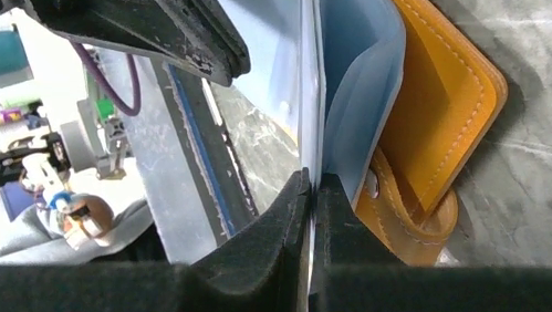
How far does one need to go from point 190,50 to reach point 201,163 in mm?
216

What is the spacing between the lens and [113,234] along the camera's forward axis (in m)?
1.143

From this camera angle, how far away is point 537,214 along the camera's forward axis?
0.106 meters

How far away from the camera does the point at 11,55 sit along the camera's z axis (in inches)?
101.58

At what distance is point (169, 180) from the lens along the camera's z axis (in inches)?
21.32

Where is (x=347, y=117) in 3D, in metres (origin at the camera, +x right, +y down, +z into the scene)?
(0.019, -0.010, 0.127)

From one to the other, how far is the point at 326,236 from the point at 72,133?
104.0 cm

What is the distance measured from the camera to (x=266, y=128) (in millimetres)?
242

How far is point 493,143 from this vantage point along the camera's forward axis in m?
0.110

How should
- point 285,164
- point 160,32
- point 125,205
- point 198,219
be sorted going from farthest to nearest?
point 125,205, point 198,219, point 285,164, point 160,32

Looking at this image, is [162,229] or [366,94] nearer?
[366,94]

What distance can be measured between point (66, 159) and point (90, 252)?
228mm

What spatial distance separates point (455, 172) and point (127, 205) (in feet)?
3.703

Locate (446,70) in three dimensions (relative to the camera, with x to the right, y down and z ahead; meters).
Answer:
(0.041, -0.021, 0.111)

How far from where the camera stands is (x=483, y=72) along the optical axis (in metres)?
0.101

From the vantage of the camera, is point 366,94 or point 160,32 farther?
point 160,32

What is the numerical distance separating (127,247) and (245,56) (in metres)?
1.134

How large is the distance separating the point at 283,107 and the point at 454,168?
0.303 ft

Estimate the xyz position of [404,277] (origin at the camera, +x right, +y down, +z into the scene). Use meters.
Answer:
(0.009, 0.008, 0.033)

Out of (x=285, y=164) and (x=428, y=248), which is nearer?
(x=428, y=248)

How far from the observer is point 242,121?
272 millimetres

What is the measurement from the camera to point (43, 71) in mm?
2548

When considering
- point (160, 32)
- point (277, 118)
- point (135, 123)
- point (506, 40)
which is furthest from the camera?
point (135, 123)
